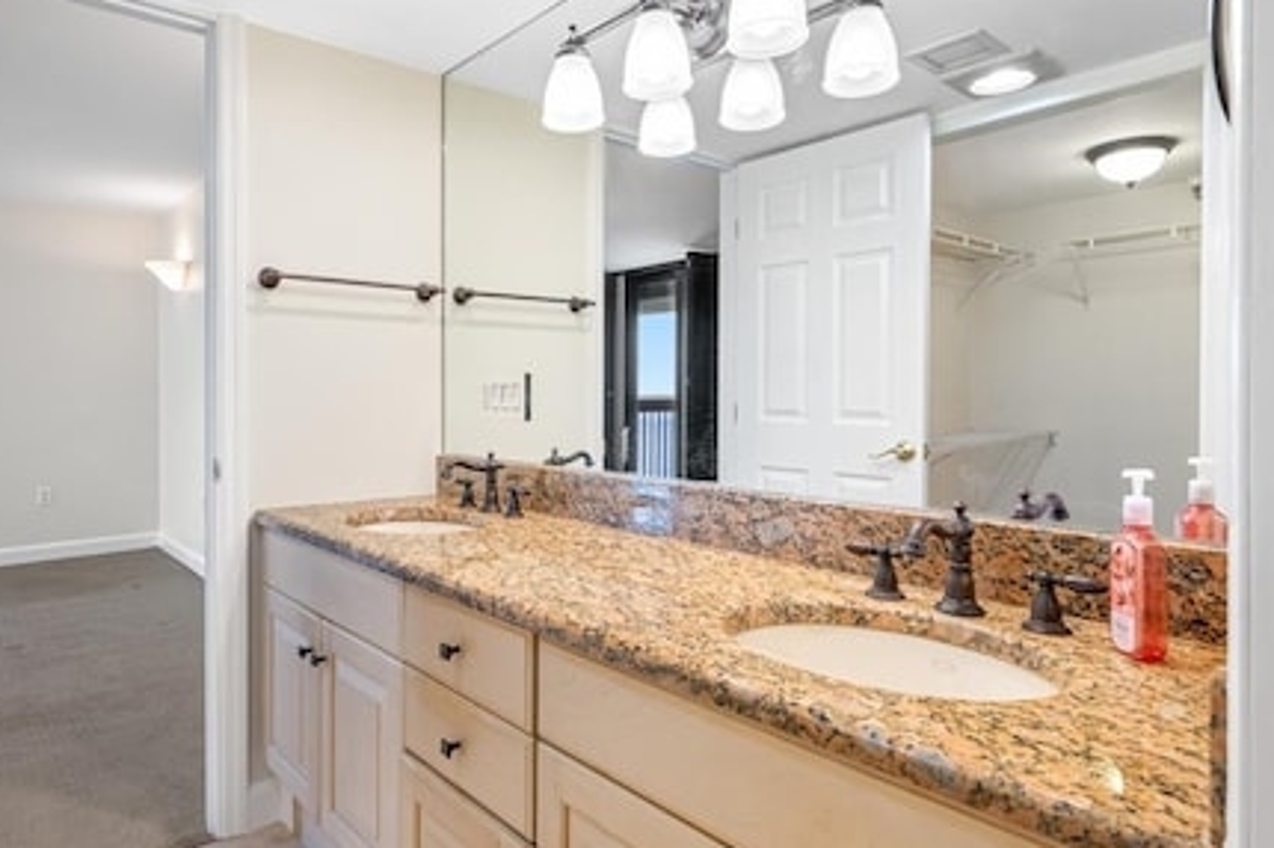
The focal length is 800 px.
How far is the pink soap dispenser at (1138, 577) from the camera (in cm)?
99.7
